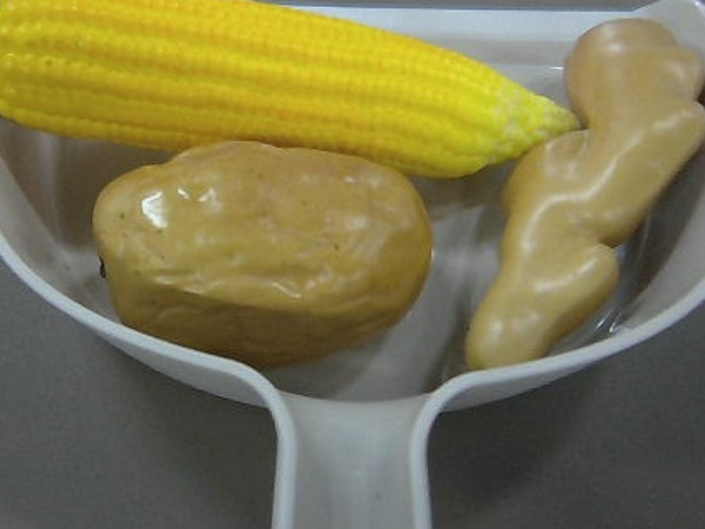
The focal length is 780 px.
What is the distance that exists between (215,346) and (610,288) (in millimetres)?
106

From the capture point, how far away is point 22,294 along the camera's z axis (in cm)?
23.9

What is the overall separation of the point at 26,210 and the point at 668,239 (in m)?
0.187

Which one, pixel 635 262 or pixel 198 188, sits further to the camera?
pixel 635 262

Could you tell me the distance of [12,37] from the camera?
0.197m

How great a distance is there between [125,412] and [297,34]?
0.393 feet

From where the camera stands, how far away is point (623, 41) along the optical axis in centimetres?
23.9

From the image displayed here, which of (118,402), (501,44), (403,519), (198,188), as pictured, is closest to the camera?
(403,519)

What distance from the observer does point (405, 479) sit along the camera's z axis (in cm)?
15.7

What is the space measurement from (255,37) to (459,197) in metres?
0.084

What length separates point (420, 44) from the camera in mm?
230

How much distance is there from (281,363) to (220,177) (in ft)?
0.179

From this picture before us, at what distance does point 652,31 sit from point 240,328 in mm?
153

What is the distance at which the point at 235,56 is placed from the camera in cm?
20.9

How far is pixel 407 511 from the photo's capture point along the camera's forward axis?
0.154 meters

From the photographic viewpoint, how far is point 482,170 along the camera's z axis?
9.87 inches

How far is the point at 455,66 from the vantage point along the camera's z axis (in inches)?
9.01

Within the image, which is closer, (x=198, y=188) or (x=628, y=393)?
(x=198, y=188)

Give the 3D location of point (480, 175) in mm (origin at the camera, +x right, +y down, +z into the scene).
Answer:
(41, -29, 253)

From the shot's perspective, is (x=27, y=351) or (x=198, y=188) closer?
(x=198, y=188)

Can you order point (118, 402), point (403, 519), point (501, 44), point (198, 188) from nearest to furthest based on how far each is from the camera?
point (403, 519) < point (198, 188) < point (118, 402) < point (501, 44)

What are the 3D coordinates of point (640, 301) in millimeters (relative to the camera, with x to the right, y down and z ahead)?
(82, 10, 232)

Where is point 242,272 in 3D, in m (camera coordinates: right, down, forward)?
(-0.028, 0.002, 0.196)
